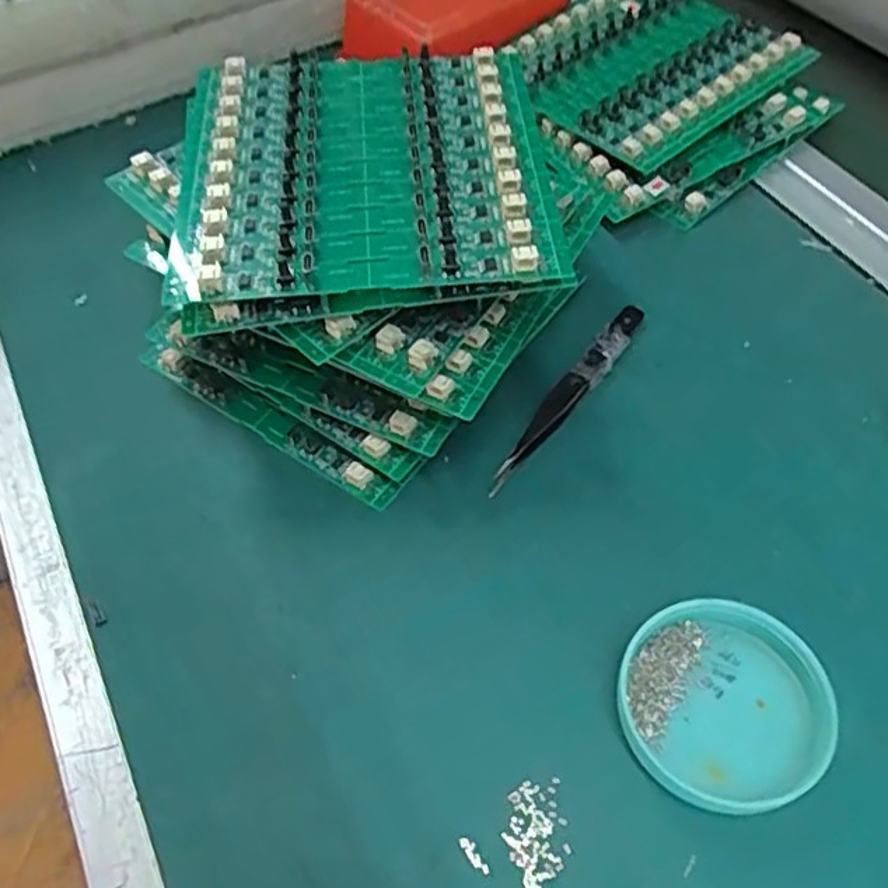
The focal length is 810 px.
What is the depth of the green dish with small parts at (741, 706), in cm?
26.0
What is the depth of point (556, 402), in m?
0.335
